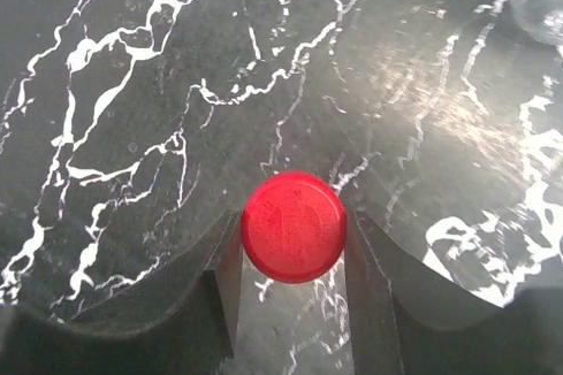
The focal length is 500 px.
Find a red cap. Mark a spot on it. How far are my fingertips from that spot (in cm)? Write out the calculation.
Where the fingertips would meet: pixel (296, 220), depth ≈ 14.9 cm
Red cap: pixel (293, 217), depth ≈ 14.0 cm
Forward = object depth − fingertip depth = 14.0 − 14.9 = -0.9 cm
Right of the fingertips ≈ -0.1 cm
Down from the fingertips ≈ -0.2 cm
Distance = √(forward² + right² + down²) = √((-0.9)² + (-0.1)² + (-0.2)²) = 0.9 cm
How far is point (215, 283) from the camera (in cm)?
9.1
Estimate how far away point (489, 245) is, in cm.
24.8
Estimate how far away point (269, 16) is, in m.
0.258
